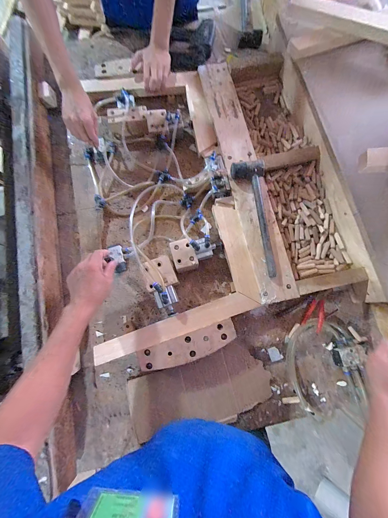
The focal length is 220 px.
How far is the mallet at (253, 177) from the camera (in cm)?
59.7
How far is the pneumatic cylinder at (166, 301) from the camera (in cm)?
56.3
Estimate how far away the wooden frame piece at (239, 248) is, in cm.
61.0
